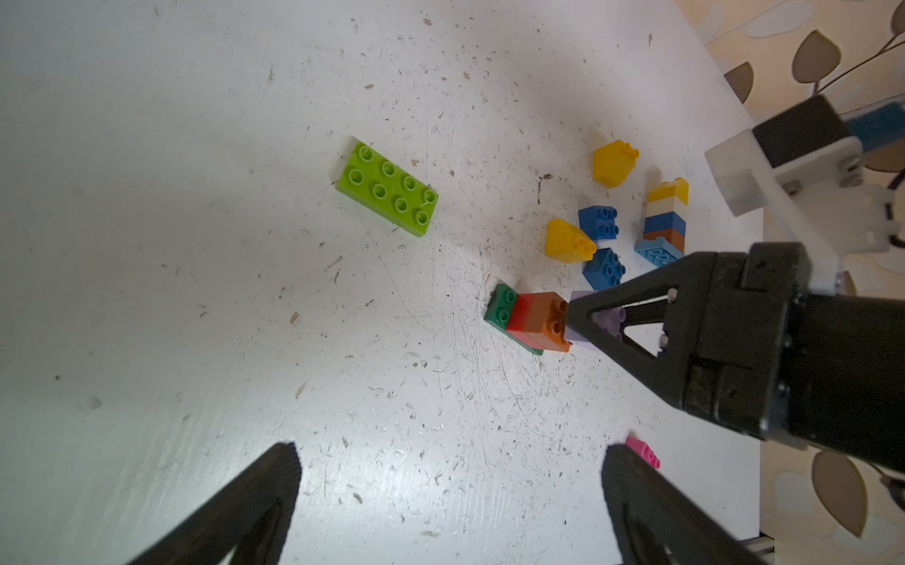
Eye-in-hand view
| fingertip-to-brown lego brick seen at (677, 240) lateral offset (cm) | right: 25.9 |
| fingertip-to-lime oblong brick seen at (375, 183) lateral offset (cm) | left: 4.8 |
| fingertip-to-yellow brick seen at (570, 246) lateral offset (cm) | right: 10.5 |
| depth to the lime oblong brick seen at (375, 183) (cm) | 20.2 |
| the yellow brick seen at (570, 246) ahead of fingertips along the gripper's axis (cm) | 20.0 |
| EE vertical move in image to aim at the lime oblong brick seen at (375, 183) | up |
